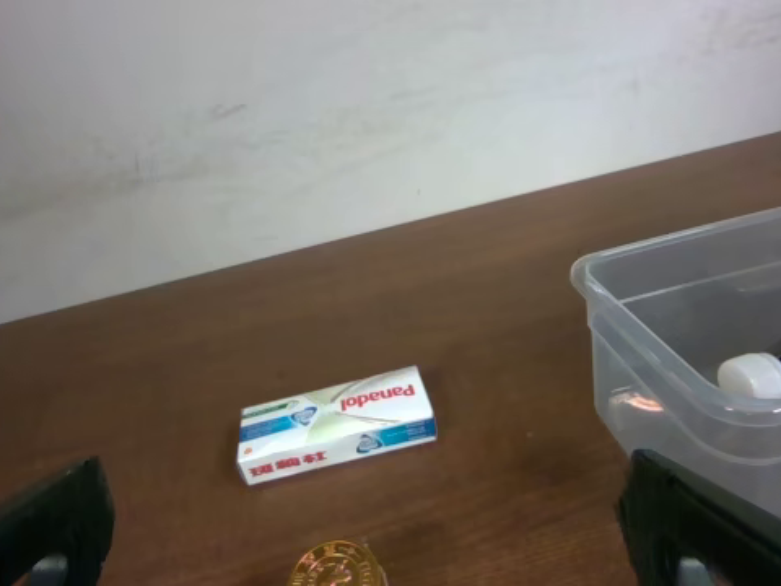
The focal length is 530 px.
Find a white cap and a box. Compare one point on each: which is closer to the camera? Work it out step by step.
White cap: pixel (754, 375), depth ≈ 28.1 cm
Box: pixel (357, 420), depth ≈ 32.6 cm
Compare the depths: 28.1 < 32.6
Closer to the camera: white cap
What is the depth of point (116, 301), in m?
0.63
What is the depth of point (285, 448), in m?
0.32
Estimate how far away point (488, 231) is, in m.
0.58
